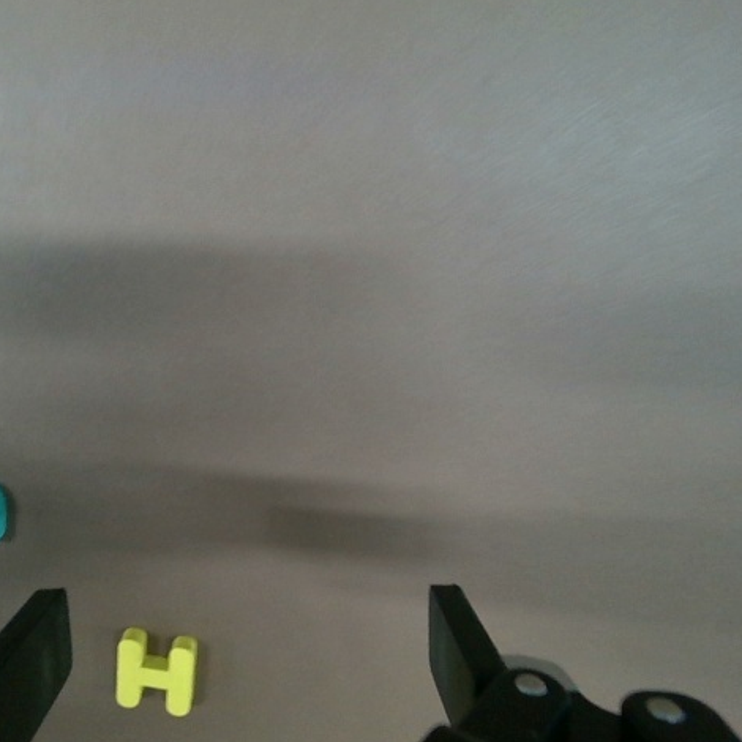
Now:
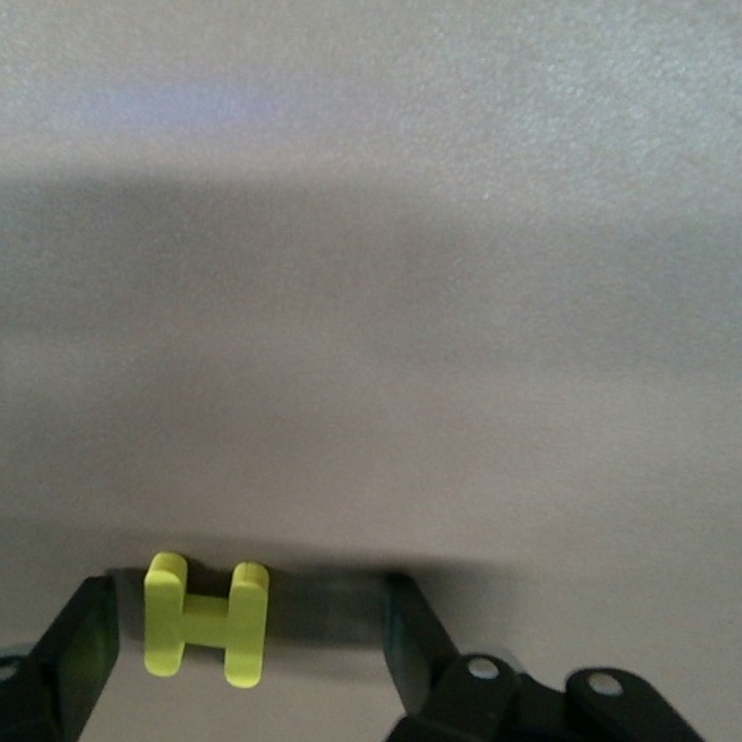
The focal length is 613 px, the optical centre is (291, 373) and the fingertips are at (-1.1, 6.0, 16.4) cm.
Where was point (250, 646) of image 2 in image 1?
[182, 689]
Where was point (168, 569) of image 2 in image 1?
[133, 638]
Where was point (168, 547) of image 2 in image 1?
[136, 623]
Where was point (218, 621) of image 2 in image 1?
[162, 672]
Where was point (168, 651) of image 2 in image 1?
[132, 691]
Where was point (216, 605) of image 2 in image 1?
[163, 662]
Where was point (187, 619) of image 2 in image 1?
[143, 671]
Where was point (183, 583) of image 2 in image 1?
[143, 647]
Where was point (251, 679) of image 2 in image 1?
[184, 710]
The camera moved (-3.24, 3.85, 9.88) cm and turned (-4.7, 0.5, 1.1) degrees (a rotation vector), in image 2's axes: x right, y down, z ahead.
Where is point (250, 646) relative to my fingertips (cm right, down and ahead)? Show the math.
In image 1: (182, 689)
Lens distortion: small
Corrected for the turn = (182, 689) rotated by (4.7, -0.5, -1.1) degrees = (186, 630)
Disparity in x = 186 - 250 = -64 px
Pixels from centre = 186 - 291 = -105 px
Depth = (focal length × move right - pixels from centre × move ahead) / disparity = (613 × (-3.24) - (-105) × 9.88) / (-64) = (-1986.12 - (-1037.4)) / (-64) = -948.72 / (-64) = 14.8 cm
Right of the camera = (x - centre x) × depth / focal length = (250 - 291) × 14.8 / 613 = -1.0 cm
Down from the camera = (y - centre y) × depth / focal length = (646 - 373) × 14.8 / 613 = 6.6 cm
From the fingertips = (right, down, depth) - fingertips = (-1.0, 6.6, 14.8) - (-1.1, 6.0, 16.4) = (0.1, 0.6, -1.6) cm
Between the fingers? yes
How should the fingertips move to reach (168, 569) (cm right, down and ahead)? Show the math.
In image 1: (133, 638)
Lens distortion: small
Corrected for the turn = (133, 638) rotated by (4.7, -0.5, -1.1) degrees = (137, 584)
Disparity in x = 137 - 168 = -31 px
Pixels from centre = 137 - 291 = -154 px
Depth = (focal length × move right - pixels from centre × move ahead) / disparity = (613 × (-3.24) - (-154) × 9.88) / (-31) = (-1986.12 - (-1521.52)) / (-31) = -464.6 / (-31) = 15.0 cm
Right of the camera = (x - centre x) × depth / focal length = (168 - 291) × 15.0 / 613 = -3.0 cm
Down from the camera = (y - centre y) × depth / focal length = (569 - 373) × 15.0 / 613 = 4.8 cm
From the fingertips = (right, down, depth) - fingertips = (-3.0, 4.8, 15.0) - (-1.1, 6.0, 16.4) = (-1.9, -1.2, -1.4) cm
Between the fingers? maybe
